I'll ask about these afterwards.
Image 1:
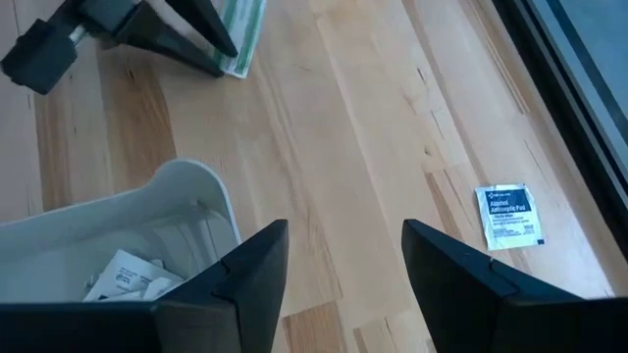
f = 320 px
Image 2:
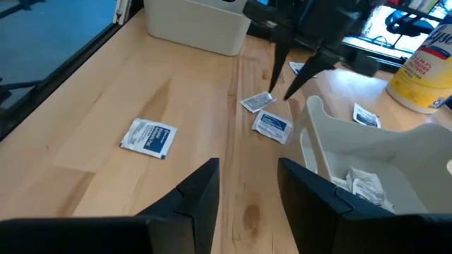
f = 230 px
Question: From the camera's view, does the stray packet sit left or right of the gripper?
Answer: left

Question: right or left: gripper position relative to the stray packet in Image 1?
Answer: left

